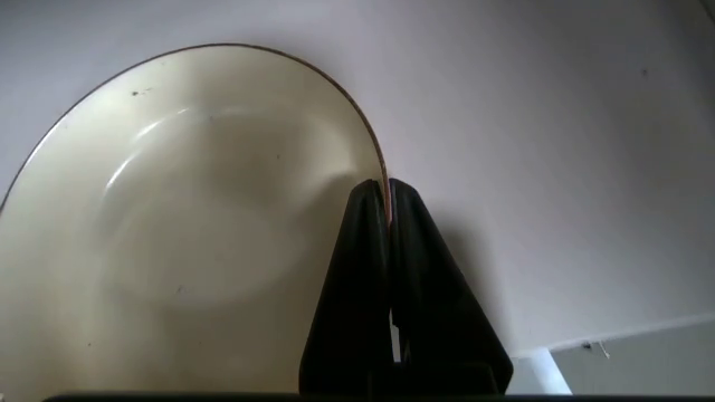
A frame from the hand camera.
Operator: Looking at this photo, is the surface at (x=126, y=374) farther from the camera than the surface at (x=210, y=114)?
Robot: No
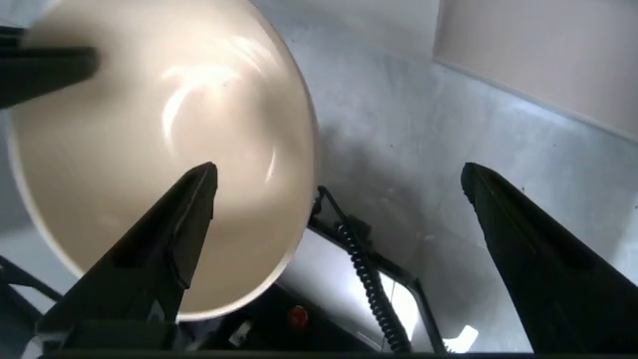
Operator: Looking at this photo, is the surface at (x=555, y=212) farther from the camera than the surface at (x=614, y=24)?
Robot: Yes
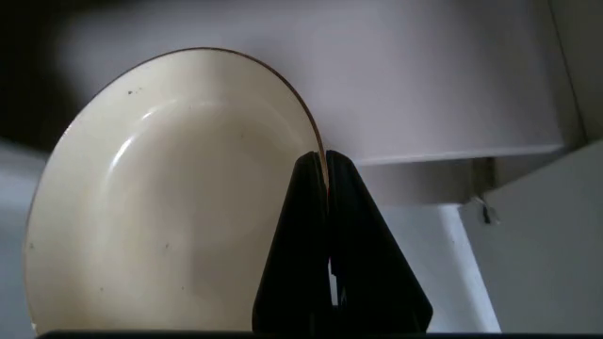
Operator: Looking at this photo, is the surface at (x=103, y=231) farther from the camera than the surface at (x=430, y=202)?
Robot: No
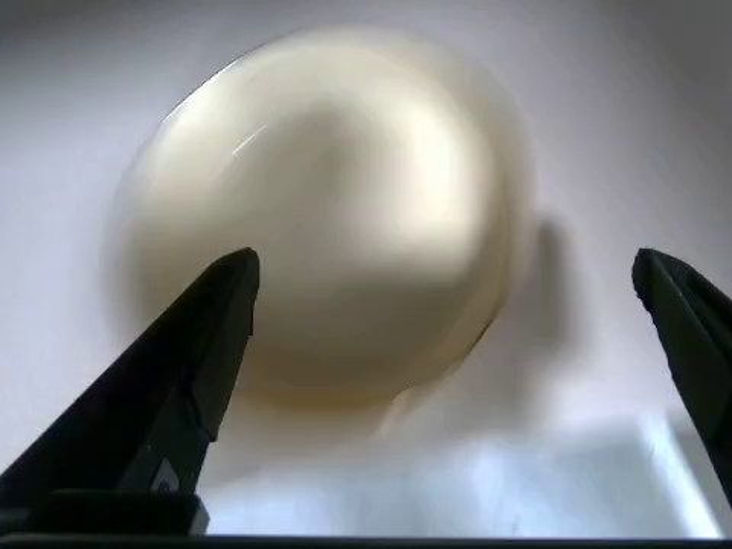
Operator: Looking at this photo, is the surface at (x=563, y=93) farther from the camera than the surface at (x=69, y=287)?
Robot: No
